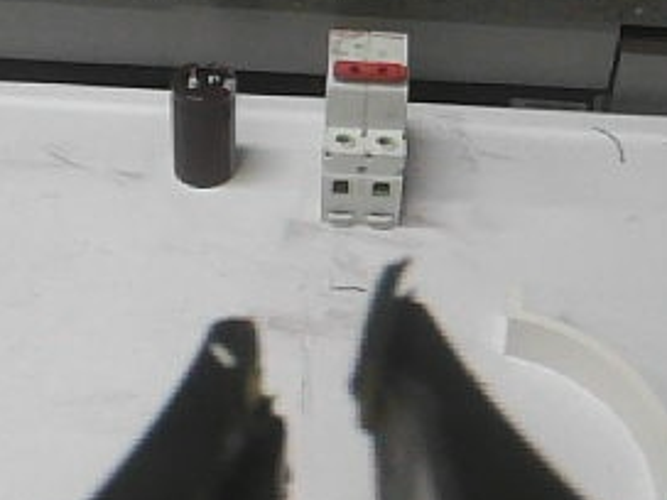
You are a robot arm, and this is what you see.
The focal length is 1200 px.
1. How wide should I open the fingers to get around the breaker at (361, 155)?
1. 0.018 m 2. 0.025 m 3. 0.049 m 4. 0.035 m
4
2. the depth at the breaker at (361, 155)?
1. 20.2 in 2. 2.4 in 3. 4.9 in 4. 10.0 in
1
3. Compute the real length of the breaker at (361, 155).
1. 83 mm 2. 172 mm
1
